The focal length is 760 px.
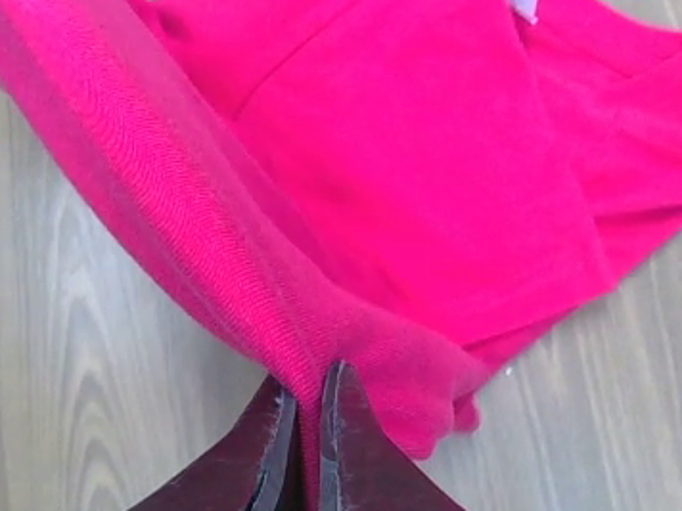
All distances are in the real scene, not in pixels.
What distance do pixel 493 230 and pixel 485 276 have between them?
0.069ft

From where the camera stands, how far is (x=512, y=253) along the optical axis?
0.334 metres

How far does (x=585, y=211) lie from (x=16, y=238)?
0.864 feet

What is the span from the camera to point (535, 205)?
337 mm

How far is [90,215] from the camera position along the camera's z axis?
36.0cm

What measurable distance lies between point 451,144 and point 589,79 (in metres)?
0.073

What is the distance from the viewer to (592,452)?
0.325 meters

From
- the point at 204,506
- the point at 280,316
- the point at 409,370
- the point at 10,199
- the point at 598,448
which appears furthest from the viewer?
the point at 10,199

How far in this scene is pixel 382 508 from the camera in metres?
0.079

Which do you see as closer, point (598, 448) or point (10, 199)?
point (598, 448)

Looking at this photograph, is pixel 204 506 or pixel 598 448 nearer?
pixel 204 506

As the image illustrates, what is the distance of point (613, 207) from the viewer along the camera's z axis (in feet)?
1.096

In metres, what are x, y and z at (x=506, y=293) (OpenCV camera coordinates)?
(0.072, 0.017, 0.331)

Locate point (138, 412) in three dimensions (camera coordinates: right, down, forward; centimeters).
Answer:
(-9.1, 7.1, 34.0)

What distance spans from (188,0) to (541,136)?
17.7 centimetres

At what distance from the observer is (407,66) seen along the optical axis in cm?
35.0

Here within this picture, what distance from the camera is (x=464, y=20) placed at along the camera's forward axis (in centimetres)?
34.7

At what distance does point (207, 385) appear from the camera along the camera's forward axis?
13.40 inches

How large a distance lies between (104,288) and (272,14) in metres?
0.149

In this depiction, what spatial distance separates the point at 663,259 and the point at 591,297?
4.2cm

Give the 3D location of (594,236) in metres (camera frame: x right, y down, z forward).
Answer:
(0.111, -0.008, 0.331)

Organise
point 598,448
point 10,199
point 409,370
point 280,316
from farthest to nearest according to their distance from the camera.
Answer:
point 10,199 → point 598,448 → point 409,370 → point 280,316

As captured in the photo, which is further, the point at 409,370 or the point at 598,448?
the point at 598,448
